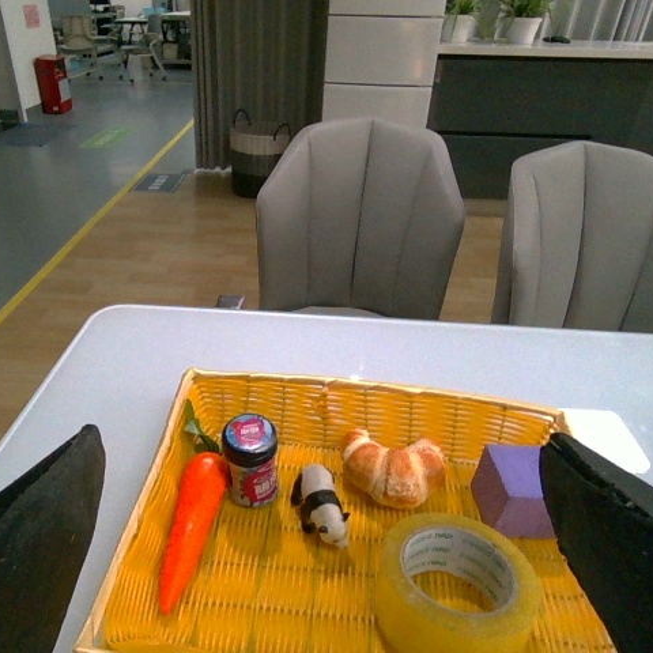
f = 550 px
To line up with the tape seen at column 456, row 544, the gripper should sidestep right.
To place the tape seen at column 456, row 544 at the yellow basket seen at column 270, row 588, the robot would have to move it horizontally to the left in the image.
